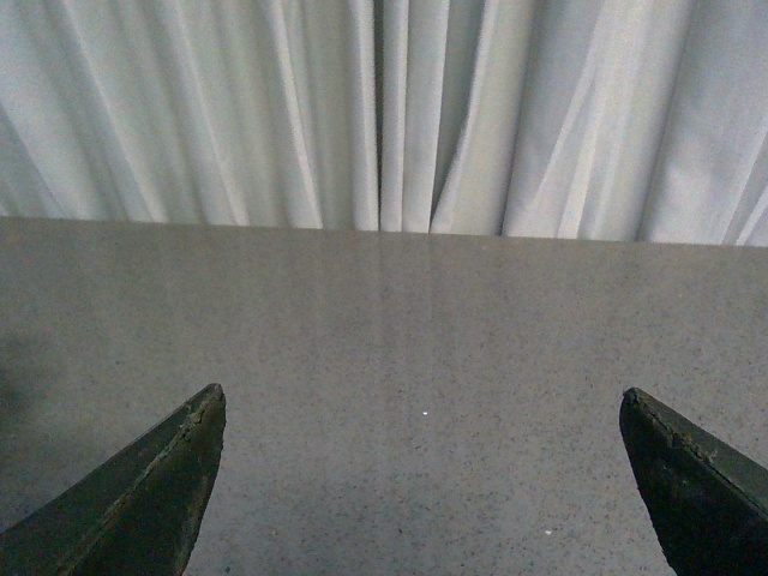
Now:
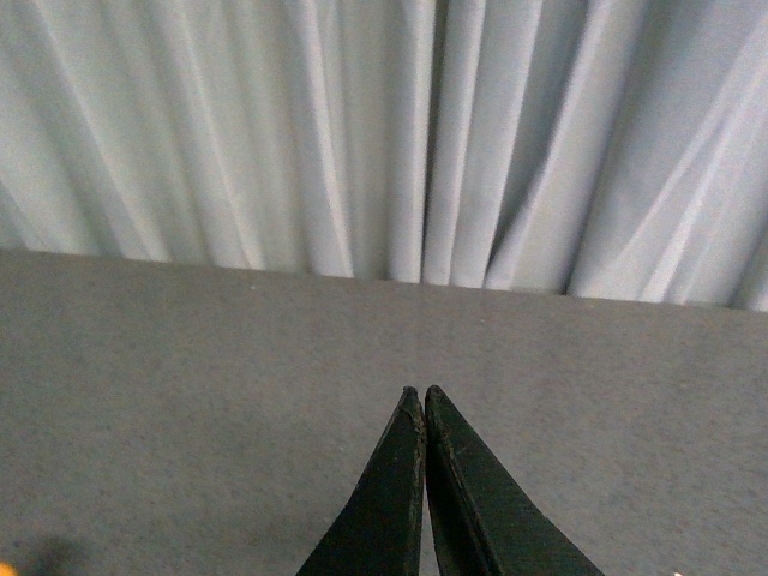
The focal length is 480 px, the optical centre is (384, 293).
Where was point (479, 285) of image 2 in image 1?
[426, 229]
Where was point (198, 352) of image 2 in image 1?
[193, 281]
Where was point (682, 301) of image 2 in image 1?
[593, 236]
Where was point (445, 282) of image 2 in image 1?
[399, 229]
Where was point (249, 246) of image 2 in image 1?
[235, 205]
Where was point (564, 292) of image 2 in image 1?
[499, 233]
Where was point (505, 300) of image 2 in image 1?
[448, 241]
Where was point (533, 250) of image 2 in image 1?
[468, 197]
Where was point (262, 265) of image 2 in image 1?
[246, 222]
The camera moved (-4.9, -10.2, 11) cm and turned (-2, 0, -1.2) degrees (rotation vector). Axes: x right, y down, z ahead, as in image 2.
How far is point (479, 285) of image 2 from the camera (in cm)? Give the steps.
Same point in image 1: (426, 229)
Lens distortion: small
Without the rotation = (426, 229) rotated by (2, 0, 1.2) degrees = (428, 213)
Shift in y = 213 - 285 = -72 px
Pixels from centre = 213 - 293 = -80 px
Depth = (focal length * move down - pixels from centre * move ahead) / shift = (480 * (-10.2) - (-80) * 11) / (-72) = (-4896 - (-880)) / (-72) = -4016 / (-72) = 55.8 cm
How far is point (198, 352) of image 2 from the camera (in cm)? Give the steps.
Same point in image 1: (193, 281)
Lens distortion: small
Without the rotation = (193, 281) rotated by (2, 0, 1.2) degrees = (193, 260)
Shift in y = 260 - 352 = -92 px
Pixels from centre = 260 - 293 = -33 px
Depth = (focal length * move down - pixels from centre * move ahead) / shift = (480 * (-10.2) - (-33) * 11) / (-92) = (-4896 - (-363)) / (-92) = -4533 / (-92) = 49.3 cm
